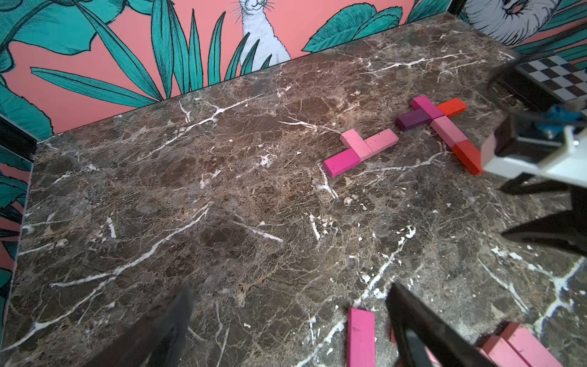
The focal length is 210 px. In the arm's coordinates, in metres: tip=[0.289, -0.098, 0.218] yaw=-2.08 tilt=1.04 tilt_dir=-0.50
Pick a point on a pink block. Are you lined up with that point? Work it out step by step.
Pink block: at (361, 319)
Spot straight below the gripper: (292, 309)
Gap right in the image ≈ 0.084 m
Gap up in the image ≈ -0.011 m
Image right, in the arm's axes = (cos(yaw), sin(yaw)) = (cos(-2.08), sin(-2.08)) = (-0.487, -0.873)
Image up, in the arm's axes = (-sin(yaw), cos(yaw)) = (0.873, -0.487)
Move = gap right * image right + gap up * image up = 0.084 * (-0.487, -0.873) + (-0.011) * (0.873, -0.487) = (-0.051, -0.068) m
Goal = tip + move = (0.289, -0.098) + (-0.051, -0.068) = (0.238, -0.166) m
Length of the move = sqrt((-0.051)^2 + (-0.068)^2) = 0.085 m
Lined up (within 0.02 m)? 0.085 >= 0.02, so no
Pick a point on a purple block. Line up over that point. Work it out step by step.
Purple block: at (416, 117)
Spot straight below the gripper: (292, 309)
Gap right in the image ≈ 0.253 m
Gap up in the image ≈ 0.305 m
Image right, in the arm's axes = (cos(yaw), sin(yaw)) = (cos(-2.08), sin(-2.08)) = (-0.487, -0.873)
Image up, in the arm's axes = (-sin(yaw), cos(yaw)) = (0.873, -0.487)
Move = gap right * image right + gap up * image up = 0.253 * (-0.487, -0.873) + 0.305 * (0.873, -0.487) = (0.143, -0.369) m
Goal = tip + move = (0.289, -0.098) + (0.143, -0.369) = (0.432, -0.467) m
Length of the move = sqrt(0.143^2 + (-0.369)^2) = 0.396 m
Lined up already (within 0.02 m)? 0.396 >= 0.02, so no
